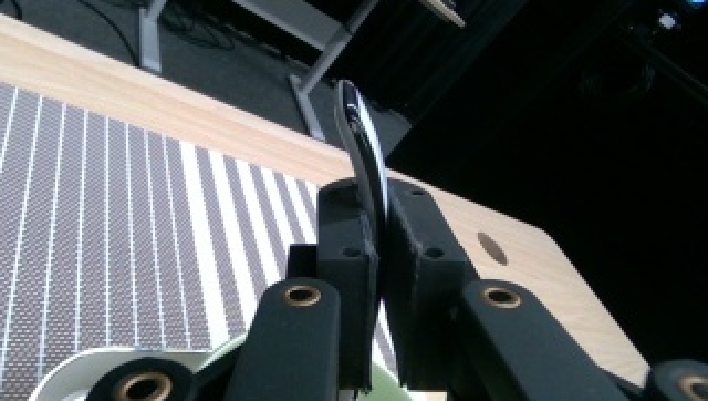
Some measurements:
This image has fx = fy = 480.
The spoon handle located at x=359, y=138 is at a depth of 3.6 inches.
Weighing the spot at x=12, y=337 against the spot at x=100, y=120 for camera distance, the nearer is the spot at x=12, y=337.
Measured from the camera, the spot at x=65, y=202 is 9.4 inches away.
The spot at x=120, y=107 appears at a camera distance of 12.5 inches.
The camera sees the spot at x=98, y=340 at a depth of 8.0 inches.
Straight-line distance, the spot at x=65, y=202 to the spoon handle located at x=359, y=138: 8.2 inches.
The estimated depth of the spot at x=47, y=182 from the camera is 9.4 inches.
